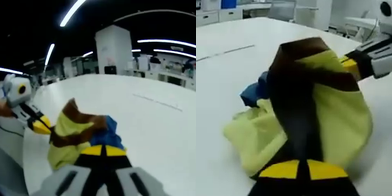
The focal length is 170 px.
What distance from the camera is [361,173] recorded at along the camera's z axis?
6.46 inches

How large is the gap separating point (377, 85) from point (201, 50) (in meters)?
0.542

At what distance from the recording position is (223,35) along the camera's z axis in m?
0.643

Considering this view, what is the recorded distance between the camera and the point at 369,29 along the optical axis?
6.490 feet

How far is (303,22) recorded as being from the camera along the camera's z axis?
143.29 inches

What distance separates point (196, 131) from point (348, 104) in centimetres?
19.9

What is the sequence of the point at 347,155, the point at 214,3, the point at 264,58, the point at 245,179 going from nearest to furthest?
the point at 347,155 → the point at 245,179 → the point at 264,58 → the point at 214,3

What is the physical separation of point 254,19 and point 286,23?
0.266 metres

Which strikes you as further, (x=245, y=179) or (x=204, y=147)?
(x=204, y=147)

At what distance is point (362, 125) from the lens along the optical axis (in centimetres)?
13.8

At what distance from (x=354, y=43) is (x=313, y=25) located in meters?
3.573

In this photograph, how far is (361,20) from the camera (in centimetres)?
198.3

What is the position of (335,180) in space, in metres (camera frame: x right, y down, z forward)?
(0.024, 0.049, 0.085)

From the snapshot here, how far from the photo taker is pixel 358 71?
0.608 feet

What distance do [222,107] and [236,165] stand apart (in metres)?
0.113

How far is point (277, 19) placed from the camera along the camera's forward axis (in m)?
2.481

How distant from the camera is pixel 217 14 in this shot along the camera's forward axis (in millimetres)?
1949

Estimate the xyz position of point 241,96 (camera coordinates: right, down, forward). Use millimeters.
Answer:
(-76, -1, 230)

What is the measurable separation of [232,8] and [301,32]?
1981 millimetres

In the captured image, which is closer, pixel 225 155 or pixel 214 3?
pixel 225 155

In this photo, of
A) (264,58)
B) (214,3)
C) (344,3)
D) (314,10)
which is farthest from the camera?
(344,3)

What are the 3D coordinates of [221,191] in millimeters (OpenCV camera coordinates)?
(-74, 95, 137)
